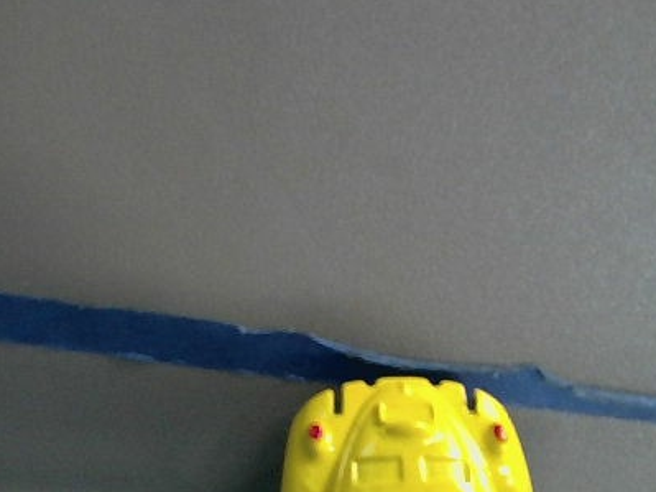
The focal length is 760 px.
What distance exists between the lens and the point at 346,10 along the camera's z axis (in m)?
0.14

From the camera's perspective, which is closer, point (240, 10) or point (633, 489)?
point (240, 10)

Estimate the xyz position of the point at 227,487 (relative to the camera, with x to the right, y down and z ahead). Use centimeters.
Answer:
(-2.2, 5.2, 16.3)

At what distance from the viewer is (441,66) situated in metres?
0.14

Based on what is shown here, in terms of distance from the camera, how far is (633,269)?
0.510 feet

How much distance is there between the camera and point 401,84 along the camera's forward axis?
0.478ft

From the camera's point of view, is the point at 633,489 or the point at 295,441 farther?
the point at 633,489

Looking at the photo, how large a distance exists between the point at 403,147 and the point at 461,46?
0.02 metres

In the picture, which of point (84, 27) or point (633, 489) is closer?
point (84, 27)

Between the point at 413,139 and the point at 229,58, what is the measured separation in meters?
0.04

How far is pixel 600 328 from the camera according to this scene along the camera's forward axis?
158 mm

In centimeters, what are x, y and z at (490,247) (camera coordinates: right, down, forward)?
(3.3, 0.0, 15.4)

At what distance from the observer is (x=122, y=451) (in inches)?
6.33

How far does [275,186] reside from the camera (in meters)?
0.15

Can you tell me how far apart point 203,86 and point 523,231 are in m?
0.07

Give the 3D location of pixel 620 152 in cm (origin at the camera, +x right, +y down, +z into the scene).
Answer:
(5.7, -1.8, 15.0)

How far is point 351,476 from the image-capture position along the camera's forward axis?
0.13m

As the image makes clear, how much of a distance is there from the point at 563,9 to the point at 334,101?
4.6cm

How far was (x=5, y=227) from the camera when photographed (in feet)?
0.49

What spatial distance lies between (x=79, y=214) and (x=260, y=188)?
36mm

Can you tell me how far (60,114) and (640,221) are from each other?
0.12 meters
